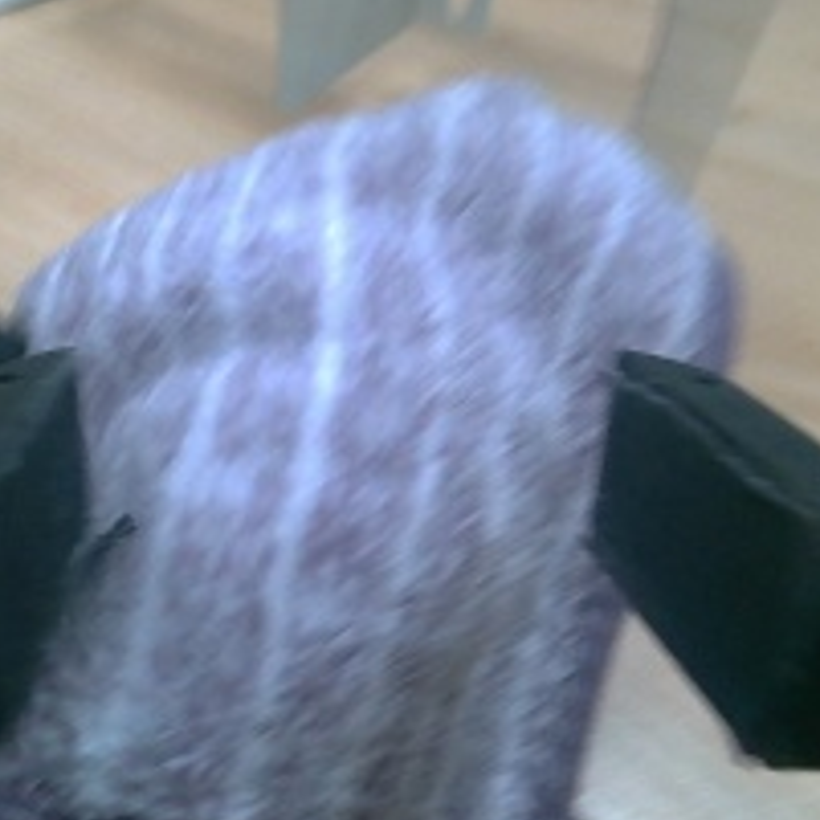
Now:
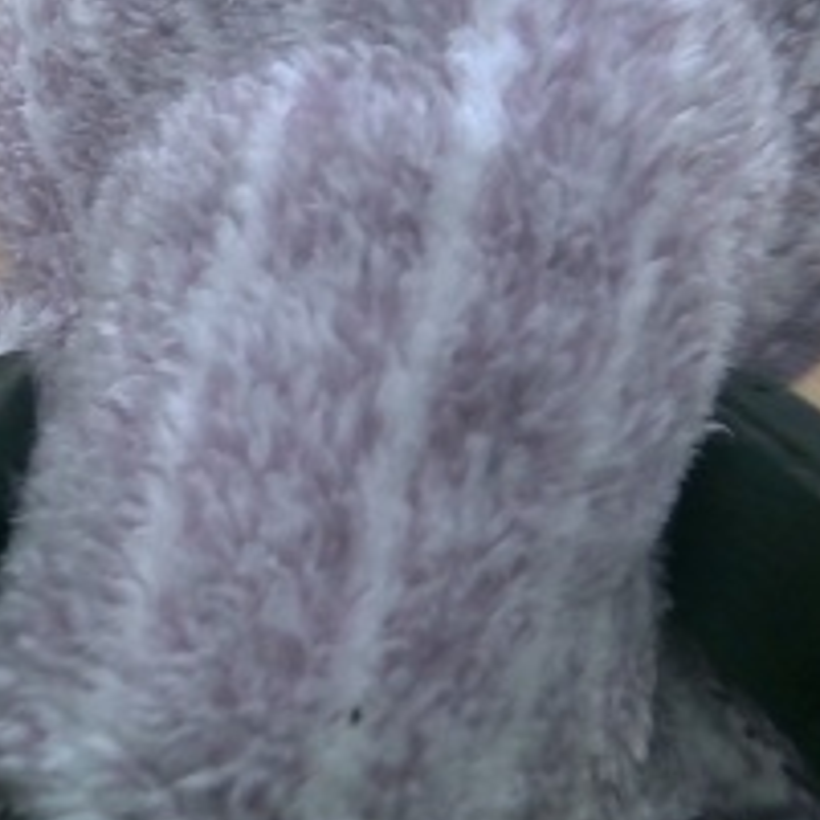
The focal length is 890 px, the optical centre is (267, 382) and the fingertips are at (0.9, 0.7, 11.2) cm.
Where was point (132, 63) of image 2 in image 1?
[132, 356]
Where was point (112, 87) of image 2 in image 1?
[120, 367]
